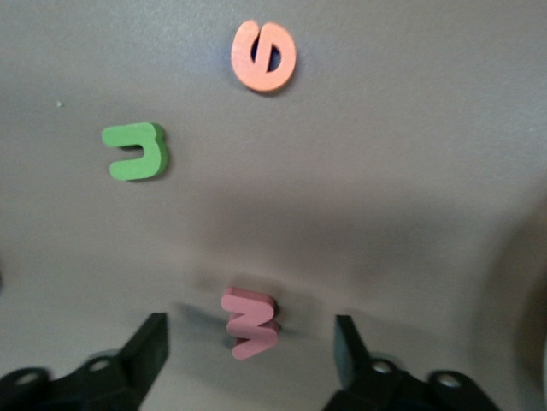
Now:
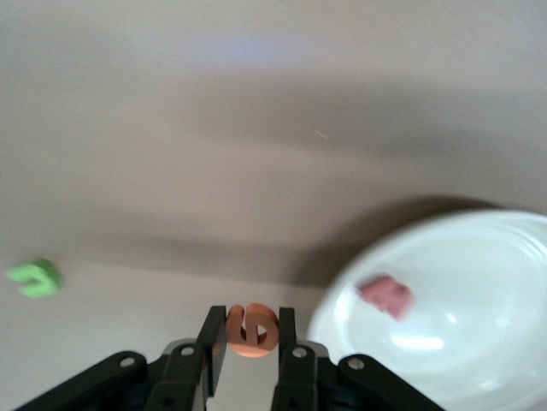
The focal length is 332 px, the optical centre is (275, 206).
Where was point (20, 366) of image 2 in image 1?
[48, 313]
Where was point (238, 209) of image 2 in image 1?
[478, 86]
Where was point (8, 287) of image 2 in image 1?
[87, 167]
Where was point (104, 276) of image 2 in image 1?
[236, 170]
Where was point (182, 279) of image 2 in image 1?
[352, 196]
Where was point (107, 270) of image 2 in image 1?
[244, 160]
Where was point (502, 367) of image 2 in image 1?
out of view
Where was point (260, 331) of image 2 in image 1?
moved
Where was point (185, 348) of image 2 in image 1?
on the gripper
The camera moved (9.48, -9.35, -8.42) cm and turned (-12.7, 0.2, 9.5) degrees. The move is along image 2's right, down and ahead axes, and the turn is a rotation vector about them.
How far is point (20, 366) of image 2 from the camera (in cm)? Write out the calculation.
In image 1: (48, 313)
Lens distortion: small
Corrected for the turn = (48, 313) rotated by (12.7, -0.2, -9.5) degrees = (73, 270)
Parallax in y = 270 − 366 = -96 px
Pixels from centre = 270 − 206 = 64 px
Depth = (focal length × move down − pixels from centre × move ahead) ÷ parallax = (332 × (-9.35) − 64 × (-8.42)) ÷ (-96) = (-3104.2 − (-538.88)) ÷ (-96) = -2565.32 ÷ (-96) = 26.7 cm
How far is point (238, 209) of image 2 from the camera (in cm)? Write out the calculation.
In image 1: (478, 86)
Lens distortion: small
Corrected for the turn = (478, 86) rotated by (12.7, -0.2, -9.5) degrees = (470, -43)
Parallax in y = -43 − 209 = -252 px
Pixels from centre = -43 − 206 = -249 px
Depth = (focal length × move down − pixels from centre × move ahead) ÷ parallax = (332 × (-9.35) − (-249) × (-8.42)) ÷ (-252) = (-3104.2 − 2096.58) ÷ (-252) = -5200.78 ÷ (-252) = 20.6 cm
